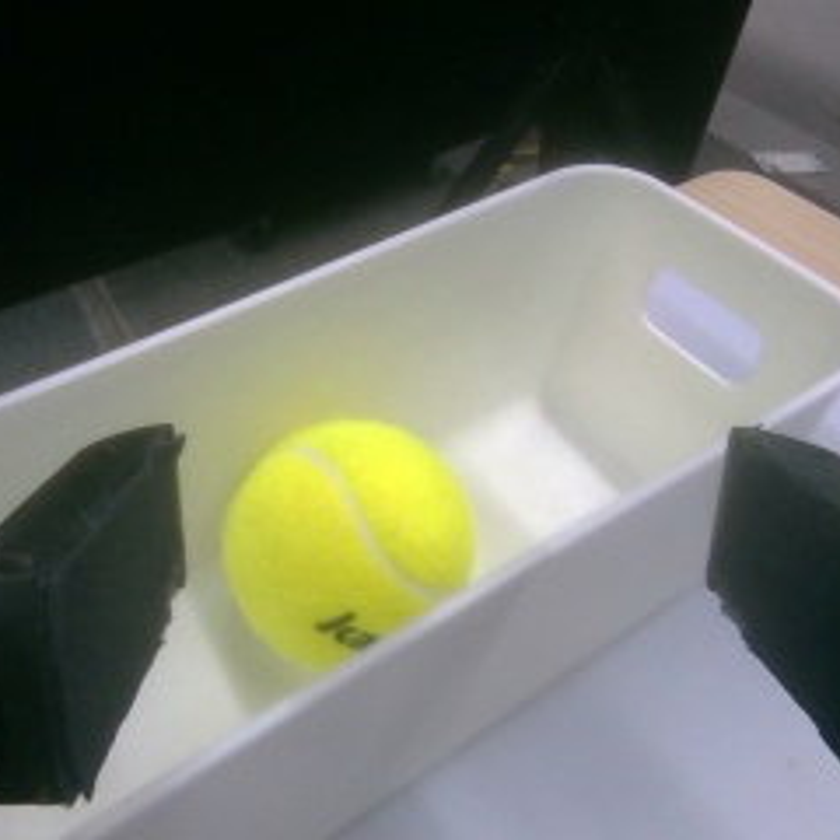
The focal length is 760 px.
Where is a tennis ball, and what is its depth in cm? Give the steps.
Location: (348, 533)
Edge pixels: (239, 601), (443, 465)
Apparent size = sqrt((443 - 239)^2 + (601 - 465)^2) = 245 px
Physical size ≈ 6.2 cm
Depth = focal length * physical size / apparent size = 760 * 6.2 / 245 = 19.2 cm
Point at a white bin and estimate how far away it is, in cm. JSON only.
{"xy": [481, 334], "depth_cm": 23.8}
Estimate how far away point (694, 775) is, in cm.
19.9
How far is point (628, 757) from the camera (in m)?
0.203
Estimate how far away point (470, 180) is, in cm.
135.9
